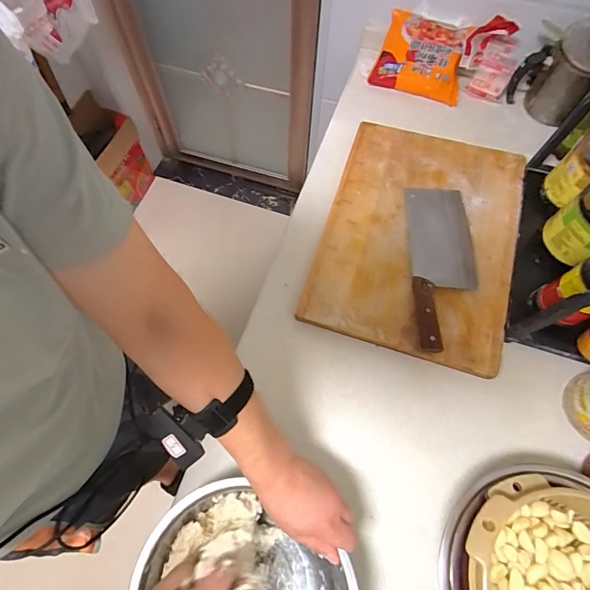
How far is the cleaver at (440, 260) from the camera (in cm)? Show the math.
Opposite edges: (427, 188), (441, 351)
Actual size ≈ 26.3 cm
Size in the image = √((441 - 427)² + (351 - 188)²) = 164 px
Focal length ≈ 380 px
Distance from the camera = focal length · actual size / size in the image = 380 · 26.3 / 164 = 60.9 cm
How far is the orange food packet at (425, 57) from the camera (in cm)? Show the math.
Opposite edges: (367, 76), (457, 99)
Actual size ≈ 19.0 cm
Size in the image = √((457 - 367)² + (99 - 76)²) = 93 px
Distance from the camera = focal length · actual size / size in the image = 380 · 19.0 / 93 = 77.6 cm
